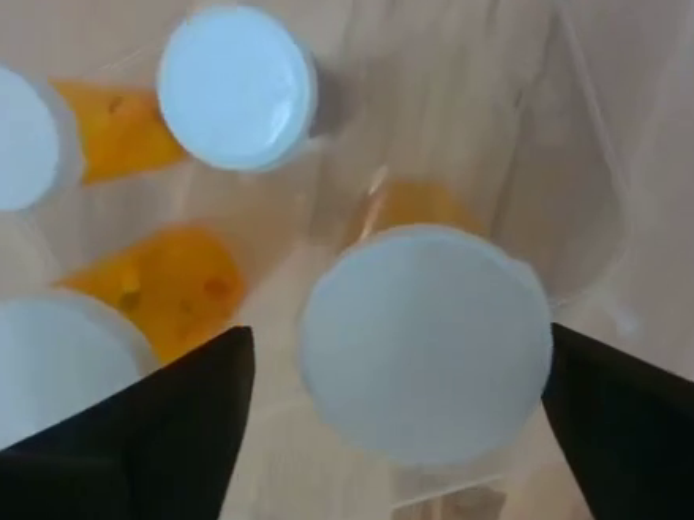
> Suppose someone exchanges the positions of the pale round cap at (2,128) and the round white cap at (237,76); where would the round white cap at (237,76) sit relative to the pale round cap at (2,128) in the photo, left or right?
left
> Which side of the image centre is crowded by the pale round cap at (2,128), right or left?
left
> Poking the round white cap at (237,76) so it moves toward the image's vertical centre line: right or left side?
left
